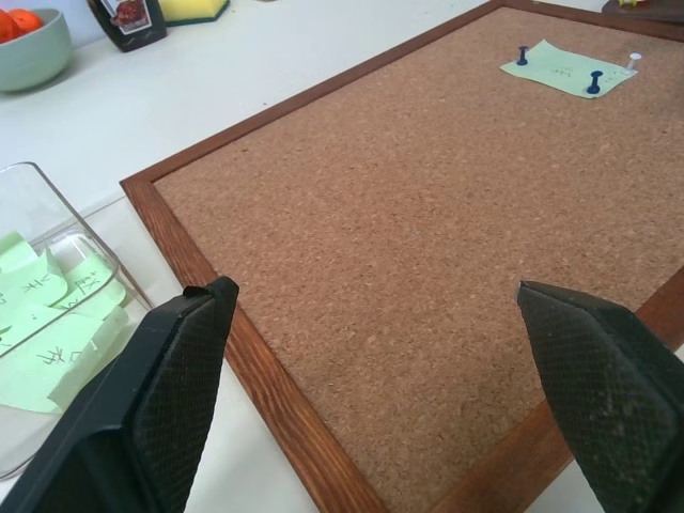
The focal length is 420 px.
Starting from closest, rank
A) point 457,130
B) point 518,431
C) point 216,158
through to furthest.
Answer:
point 518,431, point 457,130, point 216,158

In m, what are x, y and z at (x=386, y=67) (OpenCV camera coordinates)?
(0.037, -0.161, 0.348)

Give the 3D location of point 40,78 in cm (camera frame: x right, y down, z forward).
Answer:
(-34.2, -20.7, 46.9)

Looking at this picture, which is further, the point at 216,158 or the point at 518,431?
the point at 216,158

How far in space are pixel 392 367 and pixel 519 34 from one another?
1.056 feet

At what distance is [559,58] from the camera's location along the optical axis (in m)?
0.311

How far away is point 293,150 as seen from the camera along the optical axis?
28.7 centimetres

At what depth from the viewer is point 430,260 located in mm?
201

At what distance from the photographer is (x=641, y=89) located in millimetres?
268

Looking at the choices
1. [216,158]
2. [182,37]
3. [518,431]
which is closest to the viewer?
[518,431]

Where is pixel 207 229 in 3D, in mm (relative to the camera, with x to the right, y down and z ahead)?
(-79, -18, 246)

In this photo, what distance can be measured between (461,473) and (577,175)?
169 mm

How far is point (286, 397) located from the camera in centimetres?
16.6

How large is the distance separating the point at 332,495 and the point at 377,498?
1.5 cm

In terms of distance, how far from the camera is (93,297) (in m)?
0.212

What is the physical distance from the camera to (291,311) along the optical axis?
195 millimetres

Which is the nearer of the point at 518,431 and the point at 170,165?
the point at 518,431

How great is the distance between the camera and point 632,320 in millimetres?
73

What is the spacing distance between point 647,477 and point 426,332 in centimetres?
11.5

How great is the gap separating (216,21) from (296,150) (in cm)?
37.8

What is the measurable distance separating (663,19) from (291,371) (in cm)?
38.7

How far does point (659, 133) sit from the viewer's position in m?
0.236
